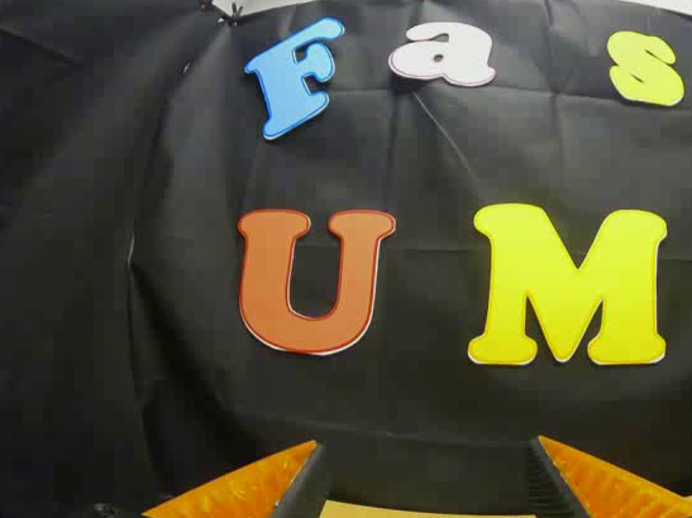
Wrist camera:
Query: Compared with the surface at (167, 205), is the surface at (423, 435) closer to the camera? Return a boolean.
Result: True
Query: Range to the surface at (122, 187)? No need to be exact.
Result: 77 cm.
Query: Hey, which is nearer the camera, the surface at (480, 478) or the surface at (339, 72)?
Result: The surface at (480, 478).
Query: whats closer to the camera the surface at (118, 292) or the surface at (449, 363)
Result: The surface at (449, 363).
